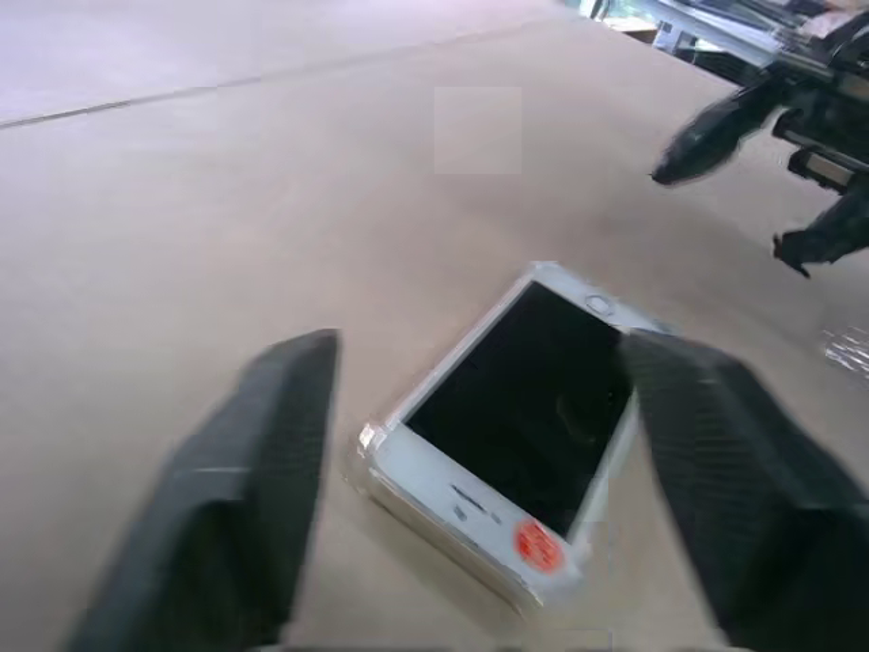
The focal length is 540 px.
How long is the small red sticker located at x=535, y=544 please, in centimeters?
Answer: 1.3 centimeters
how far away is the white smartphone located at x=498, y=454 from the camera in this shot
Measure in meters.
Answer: 0.139 meters
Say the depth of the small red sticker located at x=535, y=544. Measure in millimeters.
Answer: 124 millimeters
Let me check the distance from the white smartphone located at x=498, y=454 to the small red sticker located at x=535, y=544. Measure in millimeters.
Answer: 24 millimeters
